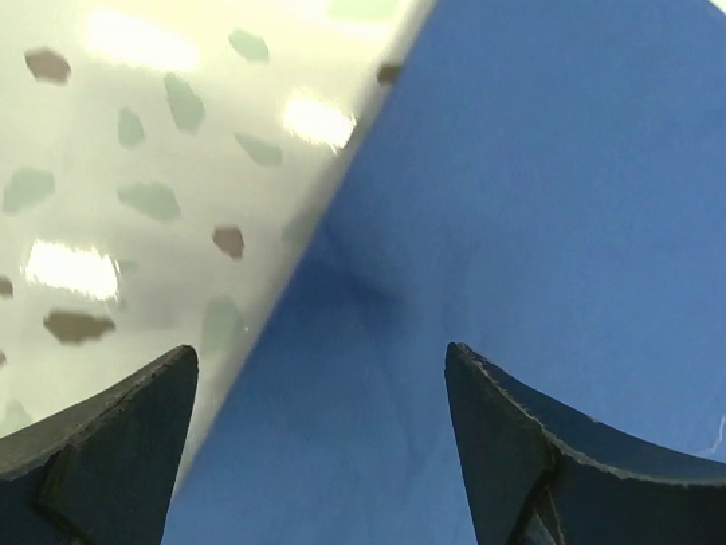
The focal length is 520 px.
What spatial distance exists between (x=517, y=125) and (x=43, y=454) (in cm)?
15.1

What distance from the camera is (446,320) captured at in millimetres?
183

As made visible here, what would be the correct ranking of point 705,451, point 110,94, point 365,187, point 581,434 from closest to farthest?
point 581,434 < point 110,94 < point 365,187 < point 705,451

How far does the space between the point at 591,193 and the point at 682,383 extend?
0.098m

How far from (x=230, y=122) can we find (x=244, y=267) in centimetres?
4.3

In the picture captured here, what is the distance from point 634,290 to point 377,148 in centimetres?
11.4

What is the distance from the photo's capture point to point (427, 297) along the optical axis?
179 millimetres

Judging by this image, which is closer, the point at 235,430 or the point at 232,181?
the point at 232,181

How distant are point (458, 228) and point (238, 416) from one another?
0.097 meters

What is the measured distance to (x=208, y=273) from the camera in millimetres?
159

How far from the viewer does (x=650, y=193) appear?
0.609 ft

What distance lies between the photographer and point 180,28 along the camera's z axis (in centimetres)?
13.7

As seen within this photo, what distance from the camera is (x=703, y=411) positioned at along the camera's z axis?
22.6cm

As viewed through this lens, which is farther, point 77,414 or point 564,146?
point 564,146

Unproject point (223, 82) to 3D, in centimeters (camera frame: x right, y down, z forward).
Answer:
(-3.9, -5.3, 14.4)

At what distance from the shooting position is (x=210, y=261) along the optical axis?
15.8 centimetres

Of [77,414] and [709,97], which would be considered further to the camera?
[709,97]

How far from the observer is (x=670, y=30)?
16.9 cm

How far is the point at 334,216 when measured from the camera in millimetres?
162

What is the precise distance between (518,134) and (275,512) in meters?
0.157

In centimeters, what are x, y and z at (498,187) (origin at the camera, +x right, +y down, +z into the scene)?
(4.4, -2.8, 17.1)

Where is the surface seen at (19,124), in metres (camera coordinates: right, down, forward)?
(-0.091, -0.039, 0.134)

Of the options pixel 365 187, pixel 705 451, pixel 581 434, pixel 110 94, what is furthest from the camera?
pixel 705 451
